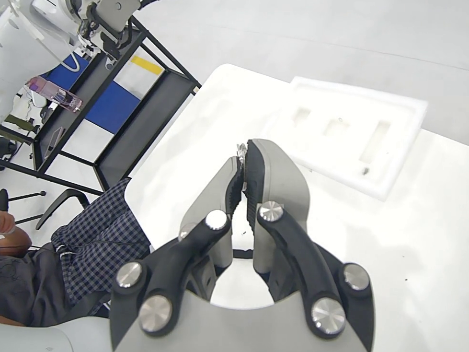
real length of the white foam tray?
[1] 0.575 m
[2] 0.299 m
[2]
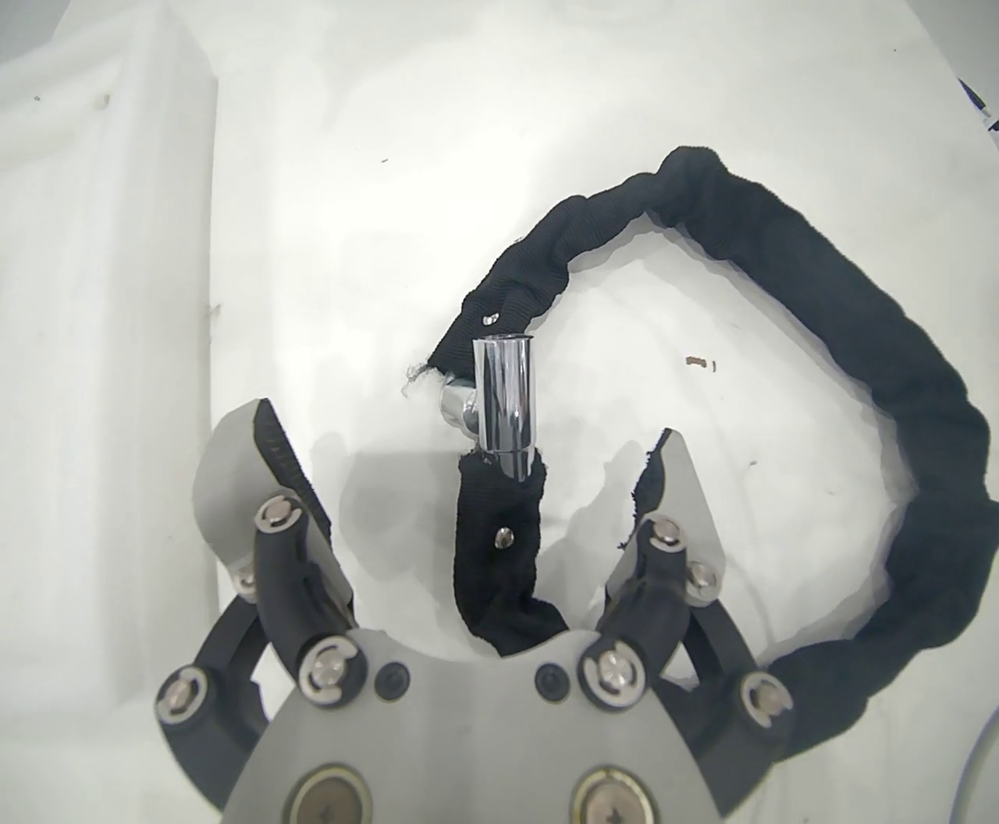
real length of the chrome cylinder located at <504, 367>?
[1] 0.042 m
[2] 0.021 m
[1]
